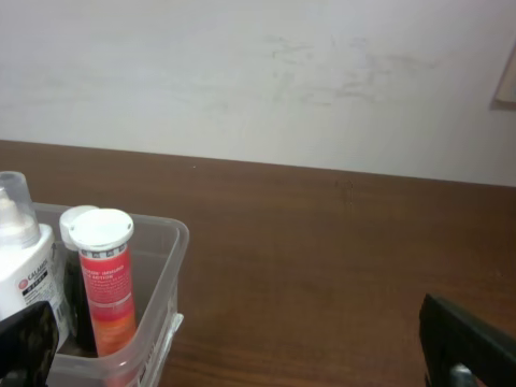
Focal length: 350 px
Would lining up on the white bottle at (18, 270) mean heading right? no
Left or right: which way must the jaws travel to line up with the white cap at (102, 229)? Left, no doubt.
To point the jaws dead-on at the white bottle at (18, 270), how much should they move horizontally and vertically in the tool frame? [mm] Move 134mm to the left and 68mm down.
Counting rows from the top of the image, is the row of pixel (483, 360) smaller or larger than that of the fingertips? The row number is larger for pixel (483, 360).
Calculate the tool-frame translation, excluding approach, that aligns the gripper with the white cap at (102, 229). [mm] Go 67mm to the left and 26mm down.
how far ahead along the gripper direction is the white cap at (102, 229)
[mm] About 92mm along the axis.
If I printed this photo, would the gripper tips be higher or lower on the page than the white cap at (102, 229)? The gripper tips are lower in the photo.
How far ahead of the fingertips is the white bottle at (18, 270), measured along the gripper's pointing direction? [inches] 4.4in more.
